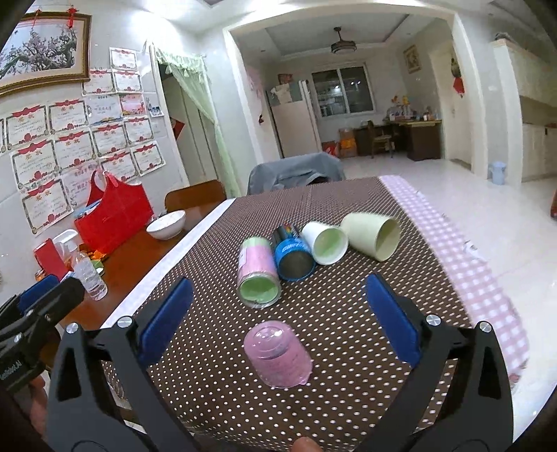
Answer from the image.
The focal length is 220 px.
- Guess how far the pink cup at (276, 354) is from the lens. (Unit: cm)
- The camera is 18.6 cm from the pink cup at (276, 354).
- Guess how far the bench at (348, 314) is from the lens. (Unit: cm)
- The camera is 28.1 cm from the bench at (348, 314).
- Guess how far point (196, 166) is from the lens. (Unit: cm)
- The camera is 241.4 cm from point (196, 166).
